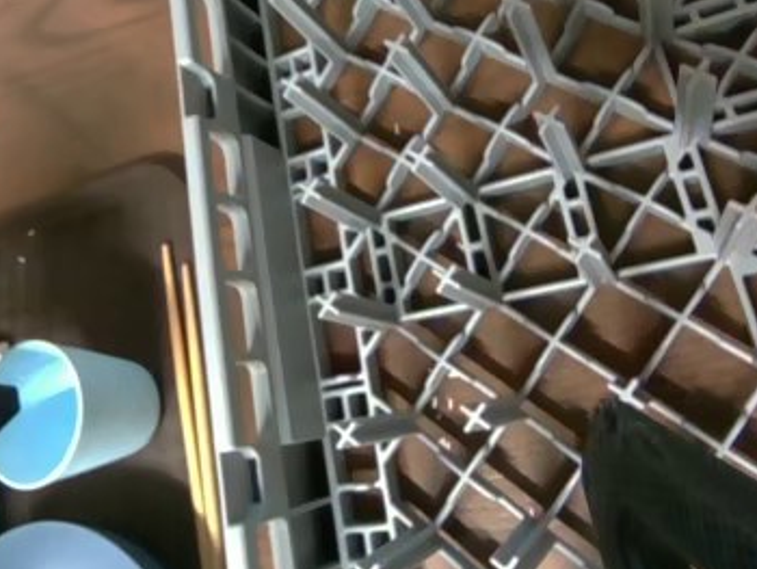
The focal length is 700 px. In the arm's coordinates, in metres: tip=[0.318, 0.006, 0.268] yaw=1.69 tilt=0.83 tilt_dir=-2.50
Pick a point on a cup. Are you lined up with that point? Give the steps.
Cup: at (83, 425)
Going straight down, the gripper lands at: (562, 419)
Offset right in the picture ~ -0.222 m
Offset up in the picture ~ -0.007 m
Picture right, in the arm's axes = (cos(yaw), sin(yaw)) = (cos(1.69), sin(1.69)) = (-0.119, 0.993)
Picture up, in the arm's axes = (-sin(yaw), cos(yaw)) = (-0.993, -0.119)
Move = offset right * picture right + offset up * picture up = -0.222 * (-0.119, 0.993) + (-0.007) * (-0.993, -0.119) = (0.033, -0.220) m
Goal = tip + move = (0.318, 0.006) + (0.033, -0.220) = (0.351, -0.214) m
Length of the move = sqrt(0.033**2 + (-0.220)**2) = 0.222 m
Lined up (within 0.02 m)? 0.222 >= 0.02, so no
